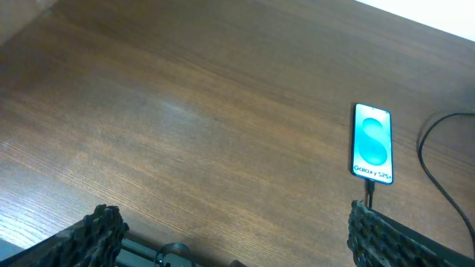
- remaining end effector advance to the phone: 0.304 m.
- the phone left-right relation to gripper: Right.
